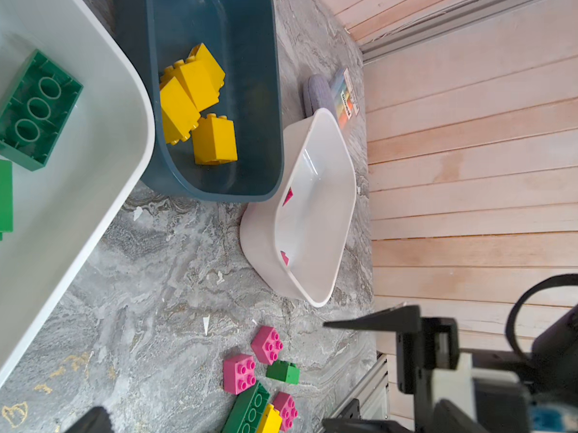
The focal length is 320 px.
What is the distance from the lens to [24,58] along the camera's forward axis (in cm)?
21.0

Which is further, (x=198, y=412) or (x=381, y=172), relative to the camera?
(x=381, y=172)

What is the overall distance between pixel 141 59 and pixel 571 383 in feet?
1.195

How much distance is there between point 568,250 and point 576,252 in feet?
0.042

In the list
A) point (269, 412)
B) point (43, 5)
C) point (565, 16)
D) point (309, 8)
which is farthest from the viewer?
point (565, 16)

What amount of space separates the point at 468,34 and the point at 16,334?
905 millimetres

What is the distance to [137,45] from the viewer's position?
9.36 inches

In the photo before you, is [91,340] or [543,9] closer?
[91,340]

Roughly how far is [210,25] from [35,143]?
240mm

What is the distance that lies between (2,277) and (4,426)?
0.090 m

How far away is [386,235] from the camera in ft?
2.786

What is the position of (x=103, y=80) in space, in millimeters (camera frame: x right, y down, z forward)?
(-128, -86, 219)

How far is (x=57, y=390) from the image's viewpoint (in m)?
0.214

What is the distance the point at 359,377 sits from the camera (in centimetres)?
67.8

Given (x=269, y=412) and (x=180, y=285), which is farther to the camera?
(x=269, y=412)

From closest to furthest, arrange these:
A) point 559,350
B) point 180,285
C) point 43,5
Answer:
point 43,5
point 559,350
point 180,285

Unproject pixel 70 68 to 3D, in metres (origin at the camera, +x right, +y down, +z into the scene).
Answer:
(-0.151, -0.094, 0.218)

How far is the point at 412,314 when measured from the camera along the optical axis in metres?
0.261

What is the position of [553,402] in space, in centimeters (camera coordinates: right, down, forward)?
(19.4, 12.9, 24.4)

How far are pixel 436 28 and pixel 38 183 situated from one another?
83.2 centimetres

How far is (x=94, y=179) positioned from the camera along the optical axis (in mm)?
227

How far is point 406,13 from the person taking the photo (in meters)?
0.747

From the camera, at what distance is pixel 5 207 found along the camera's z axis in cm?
17.2
